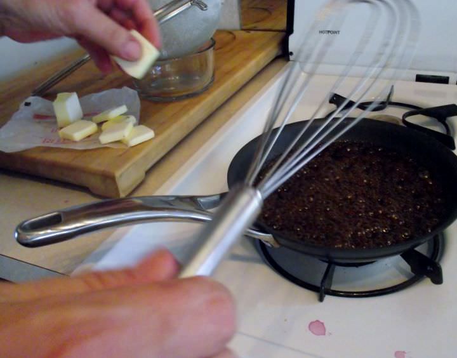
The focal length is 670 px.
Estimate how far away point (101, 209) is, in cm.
51.2
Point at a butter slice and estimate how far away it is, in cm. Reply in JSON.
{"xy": [143, 61], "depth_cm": 63.0}
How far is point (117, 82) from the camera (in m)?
0.843
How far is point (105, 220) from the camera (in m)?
0.510
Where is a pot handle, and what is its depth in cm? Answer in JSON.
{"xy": [119, 217], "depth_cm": 51.8}
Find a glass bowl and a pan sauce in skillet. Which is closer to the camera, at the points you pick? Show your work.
Glass bowl: pixel (179, 76), depth: about 84.3 cm
Pan sauce in skillet: pixel (357, 199), depth: about 64.4 cm
Compare the depths: 64.4 < 84.3
Closer to the camera: pan sauce in skillet
